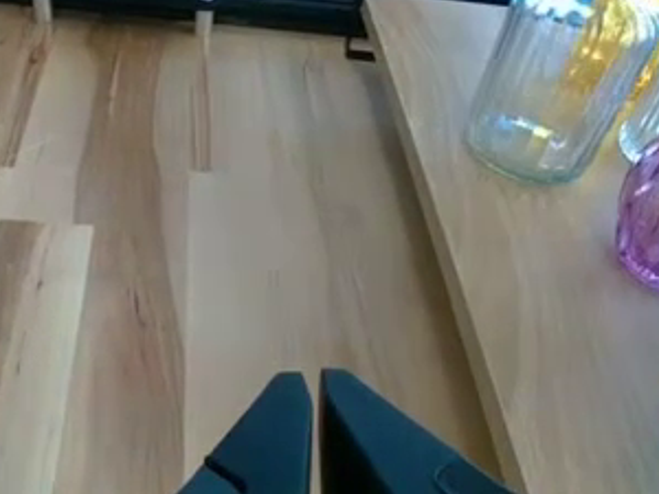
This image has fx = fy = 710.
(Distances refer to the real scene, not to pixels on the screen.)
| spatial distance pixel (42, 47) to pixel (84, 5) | 4.8 centimetres |
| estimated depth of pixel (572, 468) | 22.9 centimetres |
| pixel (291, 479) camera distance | 6.9 centimetres |
